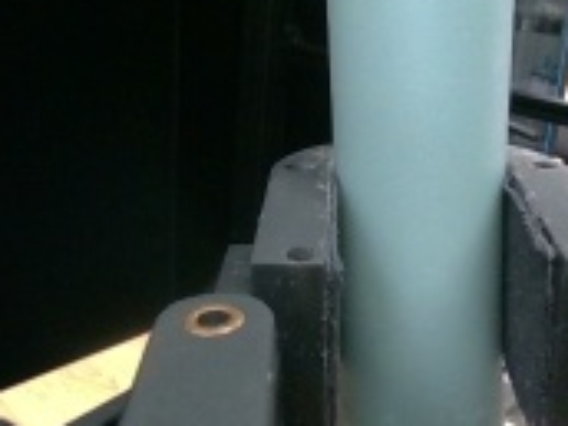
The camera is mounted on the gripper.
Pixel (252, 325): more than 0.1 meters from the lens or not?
no
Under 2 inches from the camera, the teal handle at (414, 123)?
no
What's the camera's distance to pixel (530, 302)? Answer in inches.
3 inches
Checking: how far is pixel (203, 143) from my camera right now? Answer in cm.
154 centimeters
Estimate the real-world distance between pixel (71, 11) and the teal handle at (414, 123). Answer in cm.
126 centimeters
